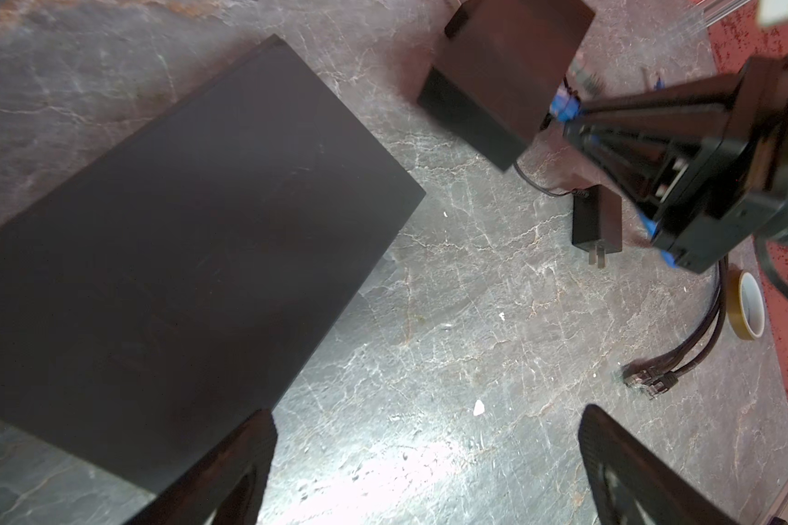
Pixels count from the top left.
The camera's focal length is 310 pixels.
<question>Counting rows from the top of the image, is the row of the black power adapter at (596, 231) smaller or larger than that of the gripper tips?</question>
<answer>Smaller.</answer>
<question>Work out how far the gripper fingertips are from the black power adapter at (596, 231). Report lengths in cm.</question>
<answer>23 cm.</answer>
